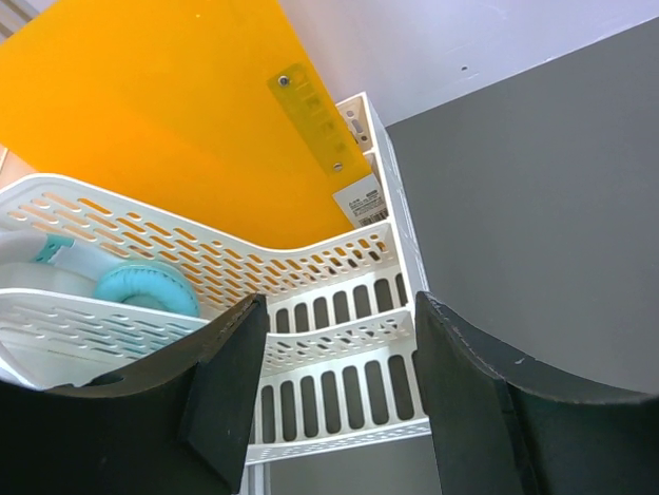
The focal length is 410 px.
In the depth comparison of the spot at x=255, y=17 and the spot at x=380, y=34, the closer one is the spot at x=255, y=17.
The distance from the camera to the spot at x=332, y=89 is 46.4 centimeters.
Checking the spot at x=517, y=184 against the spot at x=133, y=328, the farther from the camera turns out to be the spot at x=517, y=184.
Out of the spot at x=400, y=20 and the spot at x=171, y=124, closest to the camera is the spot at x=171, y=124.
